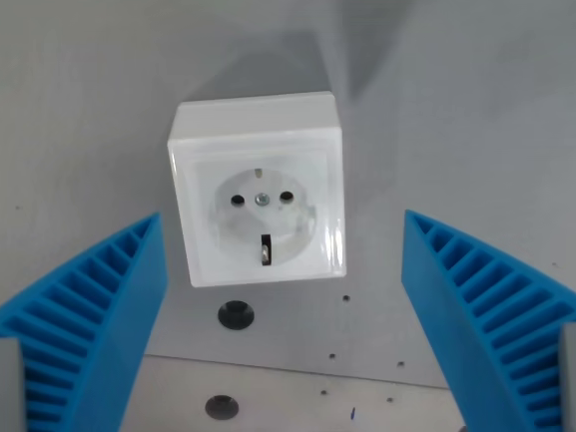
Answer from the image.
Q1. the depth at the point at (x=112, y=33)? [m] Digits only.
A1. 0.237

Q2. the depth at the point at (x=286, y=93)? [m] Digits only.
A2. 0.249

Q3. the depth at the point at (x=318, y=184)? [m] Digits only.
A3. 0.214

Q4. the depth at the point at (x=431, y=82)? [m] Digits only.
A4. 0.248

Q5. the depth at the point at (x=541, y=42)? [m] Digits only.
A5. 0.242

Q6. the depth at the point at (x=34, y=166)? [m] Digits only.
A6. 0.261

